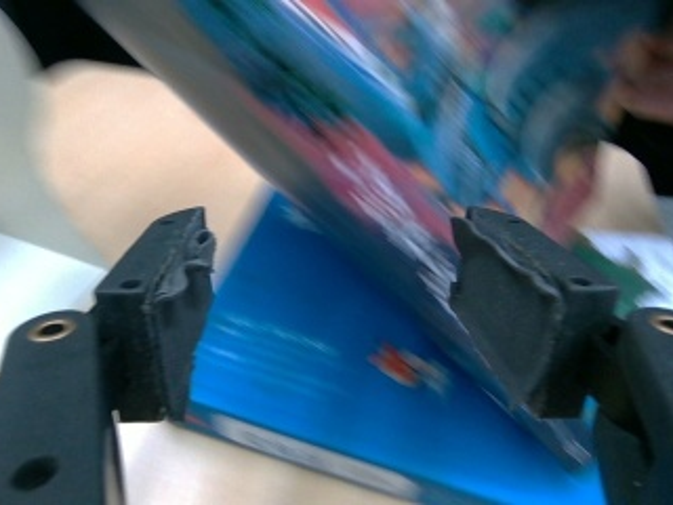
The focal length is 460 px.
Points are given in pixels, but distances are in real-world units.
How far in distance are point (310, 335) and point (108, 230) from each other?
0.17m

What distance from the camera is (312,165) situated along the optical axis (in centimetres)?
14.0

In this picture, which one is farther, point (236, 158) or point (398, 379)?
point (236, 158)

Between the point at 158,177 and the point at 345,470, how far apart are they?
257mm

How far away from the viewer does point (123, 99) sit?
1.424ft

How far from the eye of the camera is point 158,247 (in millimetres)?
90

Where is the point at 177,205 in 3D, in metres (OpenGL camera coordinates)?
(-0.115, 0.034, -0.324)

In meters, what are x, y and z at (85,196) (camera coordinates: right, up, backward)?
(-0.186, 0.041, -0.325)

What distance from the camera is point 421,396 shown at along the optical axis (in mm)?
199

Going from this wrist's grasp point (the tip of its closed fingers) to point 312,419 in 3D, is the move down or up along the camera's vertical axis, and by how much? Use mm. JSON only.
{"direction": "down", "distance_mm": 67}

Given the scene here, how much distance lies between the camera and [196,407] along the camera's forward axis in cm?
19.0

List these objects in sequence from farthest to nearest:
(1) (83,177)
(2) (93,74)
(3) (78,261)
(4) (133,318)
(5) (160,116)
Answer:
(2) (93,74)
(5) (160,116)
(1) (83,177)
(3) (78,261)
(4) (133,318)

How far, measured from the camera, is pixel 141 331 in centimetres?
7.7

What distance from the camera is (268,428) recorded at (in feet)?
0.61

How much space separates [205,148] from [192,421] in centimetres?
24.7

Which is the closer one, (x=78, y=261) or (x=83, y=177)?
(x=78, y=261)

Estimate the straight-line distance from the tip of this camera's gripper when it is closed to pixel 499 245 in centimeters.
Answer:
3.8

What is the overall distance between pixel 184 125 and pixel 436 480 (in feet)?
1.15

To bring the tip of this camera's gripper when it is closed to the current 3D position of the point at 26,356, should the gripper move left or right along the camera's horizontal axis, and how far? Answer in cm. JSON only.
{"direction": "left", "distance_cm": 5.0}

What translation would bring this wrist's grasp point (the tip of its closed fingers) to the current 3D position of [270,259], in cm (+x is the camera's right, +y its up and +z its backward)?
(-3.9, -0.2, -13.6)

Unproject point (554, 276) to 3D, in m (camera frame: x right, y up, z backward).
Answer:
(0.034, -0.004, -0.074)

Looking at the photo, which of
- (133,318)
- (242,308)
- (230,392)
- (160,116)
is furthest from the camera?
(160,116)

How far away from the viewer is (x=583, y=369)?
7.3cm

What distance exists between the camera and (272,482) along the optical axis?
195 mm

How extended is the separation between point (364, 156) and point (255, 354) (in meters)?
0.11

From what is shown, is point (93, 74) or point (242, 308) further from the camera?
point (93, 74)

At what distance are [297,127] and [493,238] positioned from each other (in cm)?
7.0
